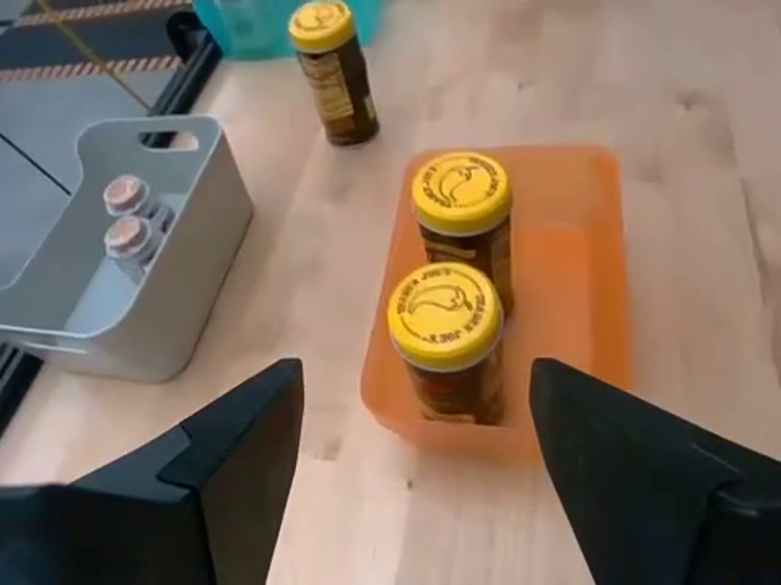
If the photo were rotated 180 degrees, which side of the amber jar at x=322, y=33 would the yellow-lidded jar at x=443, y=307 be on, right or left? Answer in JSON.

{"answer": "left"}

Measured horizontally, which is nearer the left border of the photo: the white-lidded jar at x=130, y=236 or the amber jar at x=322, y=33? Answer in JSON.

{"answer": "the white-lidded jar"}

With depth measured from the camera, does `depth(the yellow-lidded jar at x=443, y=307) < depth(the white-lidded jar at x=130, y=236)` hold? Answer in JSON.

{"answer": "yes"}

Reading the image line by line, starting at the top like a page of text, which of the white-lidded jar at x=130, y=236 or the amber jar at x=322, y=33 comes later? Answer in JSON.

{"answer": "the white-lidded jar"}

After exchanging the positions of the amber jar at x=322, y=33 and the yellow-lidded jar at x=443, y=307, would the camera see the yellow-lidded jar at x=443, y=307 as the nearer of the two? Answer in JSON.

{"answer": "no"}

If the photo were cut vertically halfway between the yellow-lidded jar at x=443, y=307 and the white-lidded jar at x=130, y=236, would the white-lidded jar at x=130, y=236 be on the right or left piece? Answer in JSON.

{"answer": "left"}

